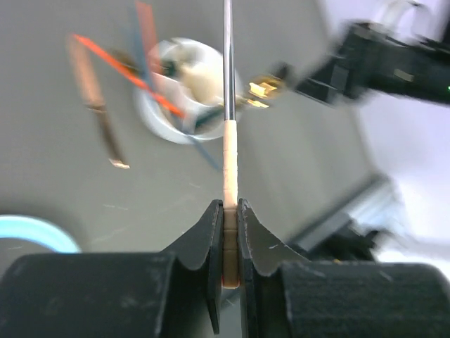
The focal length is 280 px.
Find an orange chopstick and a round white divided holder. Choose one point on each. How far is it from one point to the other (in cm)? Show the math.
Orange chopstick: at (86, 41), depth ≈ 43.0 cm
Round white divided holder: at (207, 66), depth ≈ 44.0 cm
Difference in the image plane ≈ 19.3 cm
Depth difference = 44.0 - 43.0 = 1.0 cm
Total distance = √(difference in the image plane² + depth difference²) = √(19.3² + 1.0²) = 19.3 cm
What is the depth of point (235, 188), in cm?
13.2
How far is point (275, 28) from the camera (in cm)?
62.3
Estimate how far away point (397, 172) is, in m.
0.781
